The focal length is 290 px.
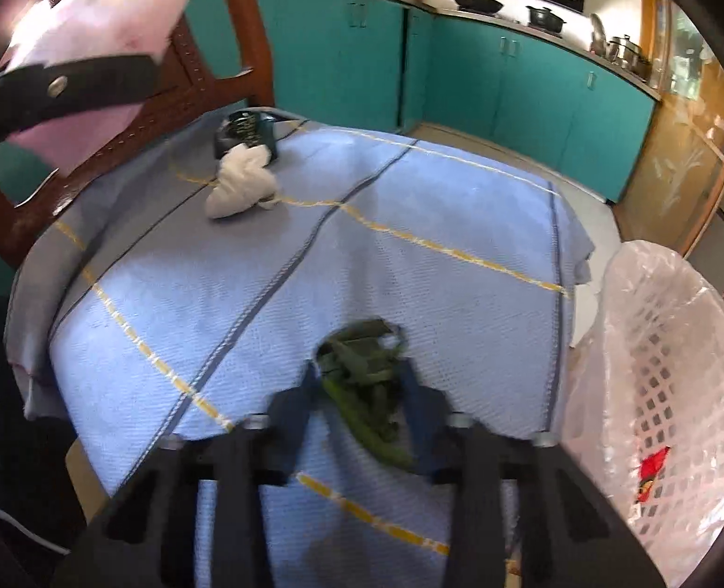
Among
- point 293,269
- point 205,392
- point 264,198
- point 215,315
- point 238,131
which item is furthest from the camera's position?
point 238,131

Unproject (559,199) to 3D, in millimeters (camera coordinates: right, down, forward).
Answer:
(206, -98, 237)

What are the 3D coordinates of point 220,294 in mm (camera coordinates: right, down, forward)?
(-86, 0, 161)

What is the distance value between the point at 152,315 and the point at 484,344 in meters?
0.198

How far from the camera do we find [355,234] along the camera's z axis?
19.2 cm

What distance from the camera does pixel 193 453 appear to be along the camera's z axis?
6.4 centimetres

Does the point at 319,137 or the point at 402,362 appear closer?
the point at 402,362

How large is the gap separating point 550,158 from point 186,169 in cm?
168.5

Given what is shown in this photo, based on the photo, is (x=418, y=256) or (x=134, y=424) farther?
(x=418, y=256)

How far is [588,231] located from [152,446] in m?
1.470

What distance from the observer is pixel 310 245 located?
186mm

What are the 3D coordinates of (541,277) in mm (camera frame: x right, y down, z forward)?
(119, -11, 163)

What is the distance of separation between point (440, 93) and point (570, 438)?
1.759 metres

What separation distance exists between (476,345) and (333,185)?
17.6 centimetres

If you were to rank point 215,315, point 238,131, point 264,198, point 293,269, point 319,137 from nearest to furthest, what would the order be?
point 215,315
point 293,269
point 264,198
point 238,131
point 319,137

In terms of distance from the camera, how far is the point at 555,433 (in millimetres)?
101

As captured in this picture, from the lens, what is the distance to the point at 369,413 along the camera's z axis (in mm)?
107

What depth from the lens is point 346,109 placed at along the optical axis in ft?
3.014

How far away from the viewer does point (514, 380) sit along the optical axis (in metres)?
0.122

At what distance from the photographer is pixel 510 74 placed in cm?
102.0

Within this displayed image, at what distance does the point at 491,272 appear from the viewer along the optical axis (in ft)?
0.554

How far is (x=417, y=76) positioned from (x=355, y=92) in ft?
1.826

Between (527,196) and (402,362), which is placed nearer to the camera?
(402,362)
